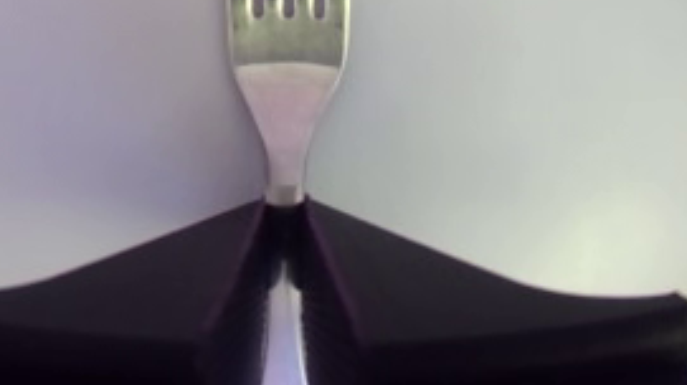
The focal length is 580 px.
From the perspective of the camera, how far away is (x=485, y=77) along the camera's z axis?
116 millimetres

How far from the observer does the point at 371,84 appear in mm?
115

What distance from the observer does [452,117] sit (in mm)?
118

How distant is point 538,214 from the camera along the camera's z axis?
125mm

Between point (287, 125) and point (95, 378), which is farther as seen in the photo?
point (287, 125)

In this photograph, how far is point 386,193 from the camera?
121mm

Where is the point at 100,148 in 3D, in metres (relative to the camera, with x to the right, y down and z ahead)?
(-0.052, -0.008, 0.115)

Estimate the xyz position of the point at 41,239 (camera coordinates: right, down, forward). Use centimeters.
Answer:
(-6.8, 1.4, 12.0)

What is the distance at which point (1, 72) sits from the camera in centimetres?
11.0

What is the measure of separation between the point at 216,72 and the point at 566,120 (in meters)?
0.076

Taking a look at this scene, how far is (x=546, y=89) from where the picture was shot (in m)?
0.118

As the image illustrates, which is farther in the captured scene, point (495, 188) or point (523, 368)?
point (495, 188)

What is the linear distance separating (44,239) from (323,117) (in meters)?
0.070

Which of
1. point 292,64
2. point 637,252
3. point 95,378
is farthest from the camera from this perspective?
point 637,252

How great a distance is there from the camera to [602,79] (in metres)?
0.118

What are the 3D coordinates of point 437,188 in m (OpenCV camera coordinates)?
(0.020, 0.000, 0.122)

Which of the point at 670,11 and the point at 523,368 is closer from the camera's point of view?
the point at 523,368

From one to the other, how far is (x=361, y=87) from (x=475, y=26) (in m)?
0.027

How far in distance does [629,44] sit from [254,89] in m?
0.084

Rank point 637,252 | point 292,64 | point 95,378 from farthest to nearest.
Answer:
point 637,252 → point 292,64 → point 95,378

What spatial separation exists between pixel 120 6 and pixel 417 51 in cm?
6.2

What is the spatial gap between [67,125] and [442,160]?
8.0 cm

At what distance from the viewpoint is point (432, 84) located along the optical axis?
116 millimetres
